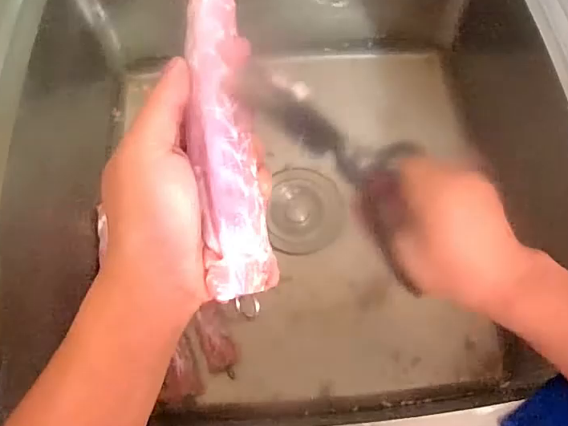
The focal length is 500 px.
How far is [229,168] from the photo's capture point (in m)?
0.236

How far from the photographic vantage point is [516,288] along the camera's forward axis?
0.929 ft

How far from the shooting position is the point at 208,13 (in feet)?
0.772

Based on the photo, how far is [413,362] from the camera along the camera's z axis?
53.4cm

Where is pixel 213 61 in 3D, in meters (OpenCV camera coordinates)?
(-0.034, -0.075, 0.234)

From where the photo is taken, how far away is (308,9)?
61.8 centimetres

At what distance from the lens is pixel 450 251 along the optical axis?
11.53 inches

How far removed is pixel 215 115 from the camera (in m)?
0.232

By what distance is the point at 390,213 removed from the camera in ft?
0.975

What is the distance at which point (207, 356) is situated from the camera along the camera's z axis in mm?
544
